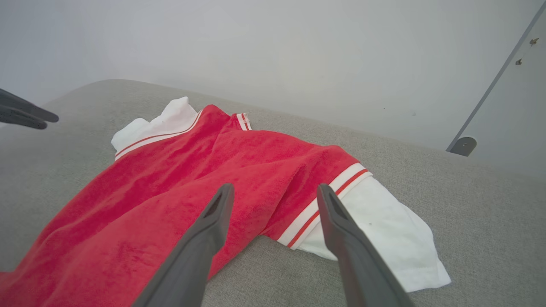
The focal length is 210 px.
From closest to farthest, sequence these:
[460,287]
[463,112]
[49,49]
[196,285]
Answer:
1. [196,285]
2. [460,287]
3. [463,112]
4. [49,49]

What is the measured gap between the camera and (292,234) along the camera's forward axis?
201 mm

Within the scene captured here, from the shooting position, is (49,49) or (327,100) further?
(49,49)

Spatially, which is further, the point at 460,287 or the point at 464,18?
the point at 464,18

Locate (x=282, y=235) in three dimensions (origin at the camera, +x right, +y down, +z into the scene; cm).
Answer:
(1.0, 8.1, 20.6)

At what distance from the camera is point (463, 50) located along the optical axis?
0.352 m

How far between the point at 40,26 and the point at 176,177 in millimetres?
1035

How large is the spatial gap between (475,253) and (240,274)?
0.748 feet

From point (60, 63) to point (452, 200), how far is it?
1327 millimetres

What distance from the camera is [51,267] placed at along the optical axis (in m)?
0.188

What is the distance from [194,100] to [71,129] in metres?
0.229

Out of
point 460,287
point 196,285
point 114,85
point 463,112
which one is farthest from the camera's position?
point 114,85

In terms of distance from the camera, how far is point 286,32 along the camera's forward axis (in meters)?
0.454

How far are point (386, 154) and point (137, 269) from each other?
32.4 centimetres

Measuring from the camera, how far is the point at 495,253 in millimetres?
195

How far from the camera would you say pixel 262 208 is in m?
0.199

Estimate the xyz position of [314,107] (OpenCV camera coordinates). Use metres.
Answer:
(0.111, -0.120, 0.551)

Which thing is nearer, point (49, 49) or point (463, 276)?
point (463, 276)

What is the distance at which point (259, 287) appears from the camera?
0.611ft

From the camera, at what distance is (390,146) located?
1.037 feet

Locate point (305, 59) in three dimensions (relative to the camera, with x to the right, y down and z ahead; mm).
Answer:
(77, -214, 477)

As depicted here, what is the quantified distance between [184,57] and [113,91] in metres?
0.218

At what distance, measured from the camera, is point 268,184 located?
20.5 cm
